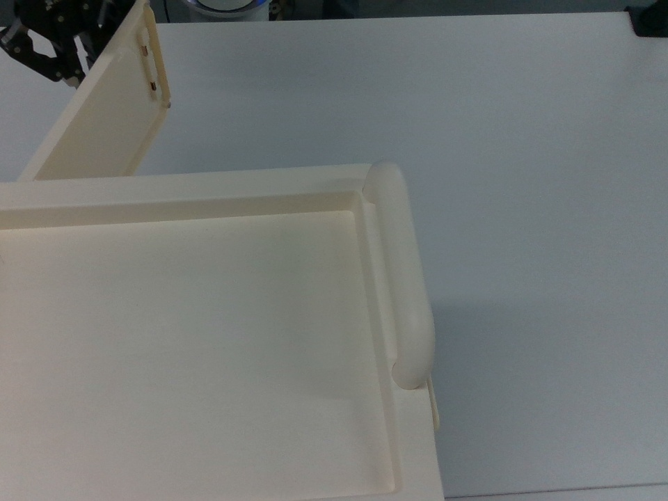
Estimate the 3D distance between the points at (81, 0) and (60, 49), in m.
0.048
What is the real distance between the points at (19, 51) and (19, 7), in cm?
3.7
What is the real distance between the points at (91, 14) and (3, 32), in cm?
7.6
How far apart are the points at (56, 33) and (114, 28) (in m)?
0.060
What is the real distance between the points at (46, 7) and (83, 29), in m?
0.041
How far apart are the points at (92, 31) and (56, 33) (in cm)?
3.3
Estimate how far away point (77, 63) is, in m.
0.579
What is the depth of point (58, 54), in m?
0.583
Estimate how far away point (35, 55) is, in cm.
54.6
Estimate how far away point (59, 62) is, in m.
0.577
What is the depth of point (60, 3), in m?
0.532
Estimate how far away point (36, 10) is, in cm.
52.2
